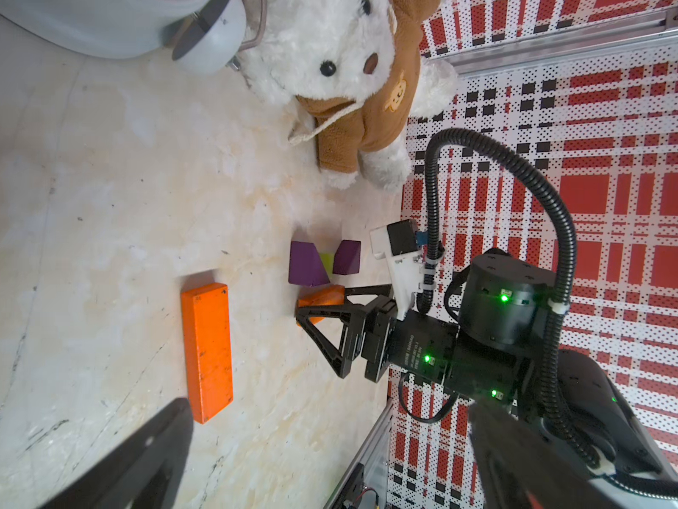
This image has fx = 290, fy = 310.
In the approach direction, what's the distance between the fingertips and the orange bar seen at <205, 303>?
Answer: Approx. 98 mm.
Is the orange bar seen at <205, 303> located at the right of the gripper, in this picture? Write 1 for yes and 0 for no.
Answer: 0
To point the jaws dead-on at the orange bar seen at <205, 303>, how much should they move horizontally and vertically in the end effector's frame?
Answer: Left by 85 mm / down by 30 mm.
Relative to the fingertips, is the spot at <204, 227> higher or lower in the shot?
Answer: Higher.
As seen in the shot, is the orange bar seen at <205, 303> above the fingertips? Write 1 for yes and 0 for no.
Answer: 1.
